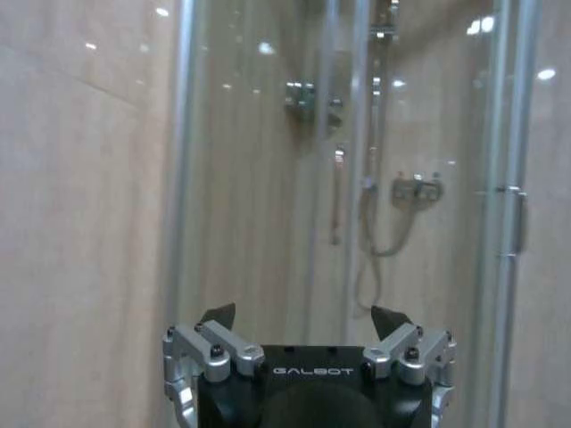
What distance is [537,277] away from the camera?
3.707 ft

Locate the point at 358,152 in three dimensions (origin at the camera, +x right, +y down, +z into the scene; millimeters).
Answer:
(328, -217, 1399)

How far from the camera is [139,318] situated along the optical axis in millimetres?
688

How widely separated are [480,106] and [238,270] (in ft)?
3.611

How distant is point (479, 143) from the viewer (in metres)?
1.211

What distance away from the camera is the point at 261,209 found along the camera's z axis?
115.2cm

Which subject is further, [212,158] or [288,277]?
[288,277]

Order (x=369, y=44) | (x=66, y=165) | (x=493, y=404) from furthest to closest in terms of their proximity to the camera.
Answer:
(x=369, y=44), (x=493, y=404), (x=66, y=165)

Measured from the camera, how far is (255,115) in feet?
3.102

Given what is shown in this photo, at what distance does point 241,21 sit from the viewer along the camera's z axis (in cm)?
90.9

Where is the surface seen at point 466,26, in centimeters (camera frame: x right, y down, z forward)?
(76.1, -60.0, 125.9)

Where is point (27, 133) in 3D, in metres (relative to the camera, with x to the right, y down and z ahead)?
(-0.436, -0.097, 0.485)

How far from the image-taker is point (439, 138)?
4.197ft

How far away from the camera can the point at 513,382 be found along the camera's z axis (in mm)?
1137

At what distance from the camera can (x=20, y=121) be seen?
1.564 feet

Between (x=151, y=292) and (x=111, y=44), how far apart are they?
0.423m

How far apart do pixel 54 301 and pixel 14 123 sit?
238 mm

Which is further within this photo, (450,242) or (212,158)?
(450,242)

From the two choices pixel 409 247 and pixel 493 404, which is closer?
pixel 493 404

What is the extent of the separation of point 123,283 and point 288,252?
919 millimetres

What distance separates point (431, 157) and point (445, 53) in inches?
13.56

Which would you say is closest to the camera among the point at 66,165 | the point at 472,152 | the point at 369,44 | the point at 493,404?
the point at 66,165
